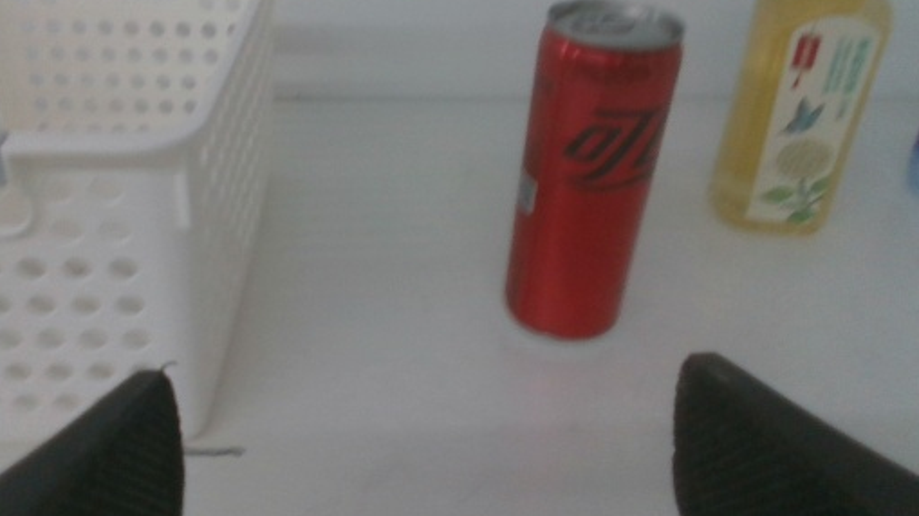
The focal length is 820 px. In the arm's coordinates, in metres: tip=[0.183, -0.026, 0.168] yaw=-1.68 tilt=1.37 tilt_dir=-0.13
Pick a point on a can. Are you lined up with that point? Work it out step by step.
Can: pixel (589, 168)
Spot straight below the gripper: below the picture
Error right in the picture ~ 0.078 m
Error up in the picture ~ 0.206 m
Picture right, in the arm's axes = (cos(yaw), sin(yaw)) = (cos(-1.68), sin(-1.68)) = (-0.109, -0.994)
Picture up, in the arm's axes = (-sin(yaw), cos(yaw)) = (0.994, -0.109)
Move = error right * picture right + error up * picture up = 0.078 * (-0.109, -0.994) + 0.206 * (0.994, -0.109) = (0.196, -0.100) m
Goal = tip + move = (0.183, -0.026) + (0.196, -0.100) = (0.379, -0.126) m
Length of the move = sqrt(0.196**2 + (-0.100)**2) = 0.220 m
Lined up (within 0.02 m)? 0.220 >= 0.02, so no
